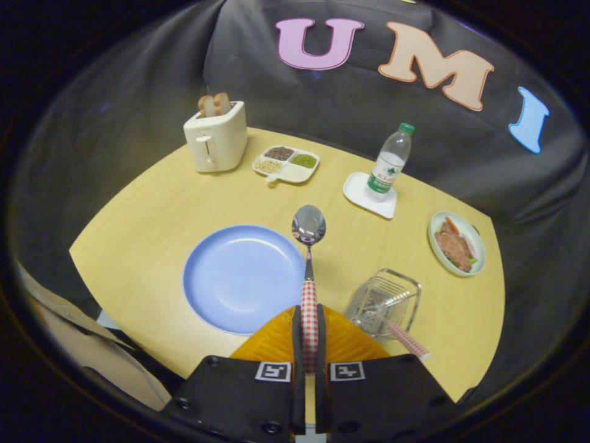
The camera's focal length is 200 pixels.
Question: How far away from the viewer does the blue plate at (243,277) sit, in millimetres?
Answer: 319 mm

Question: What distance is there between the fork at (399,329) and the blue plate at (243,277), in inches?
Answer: 10.0 in

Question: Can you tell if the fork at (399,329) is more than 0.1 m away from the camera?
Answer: yes

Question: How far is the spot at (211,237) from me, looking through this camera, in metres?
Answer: 0.340 m

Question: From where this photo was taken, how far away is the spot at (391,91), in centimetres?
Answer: 41.8 cm

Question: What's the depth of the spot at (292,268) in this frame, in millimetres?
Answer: 330 mm

